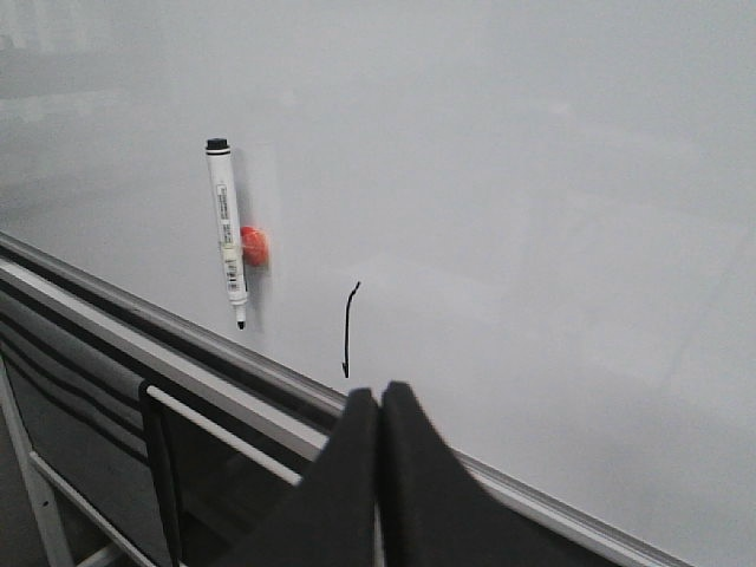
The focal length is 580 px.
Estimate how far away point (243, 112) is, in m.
0.38
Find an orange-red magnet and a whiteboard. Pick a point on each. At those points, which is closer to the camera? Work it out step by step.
Orange-red magnet: at (254, 246), depth ~ 40.5 cm
Whiteboard: at (554, 178), depth ~ 26.4 cm
Depths: 26.4 < 40.5
Closer to the camera: whiteboard
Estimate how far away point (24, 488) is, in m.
1.02
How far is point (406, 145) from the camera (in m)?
0.31
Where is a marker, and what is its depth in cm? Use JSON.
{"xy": [226, 232], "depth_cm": 39.6}
